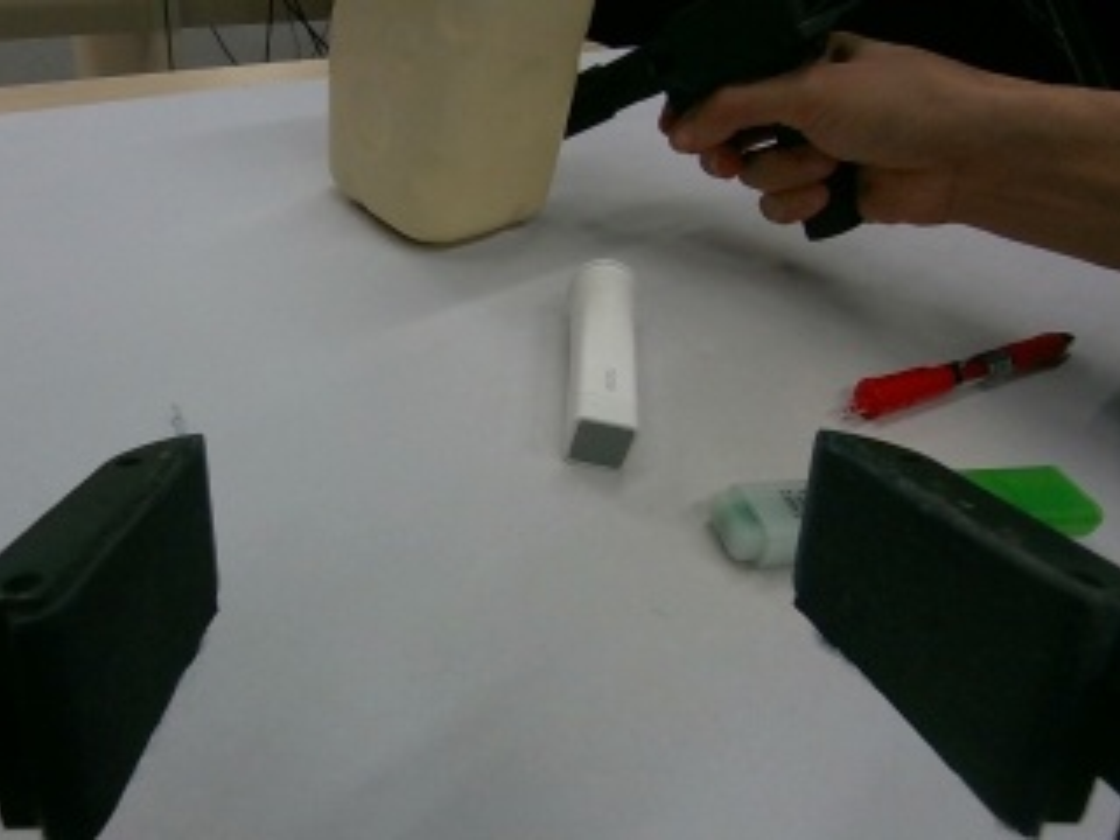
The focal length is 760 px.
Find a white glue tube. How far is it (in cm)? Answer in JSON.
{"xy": [603, 379], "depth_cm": 24.0}
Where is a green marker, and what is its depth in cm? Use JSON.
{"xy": [754, 509], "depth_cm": 21.2}
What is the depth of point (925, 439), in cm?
27.4
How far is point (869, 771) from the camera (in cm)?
17.3
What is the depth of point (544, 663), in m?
0.182
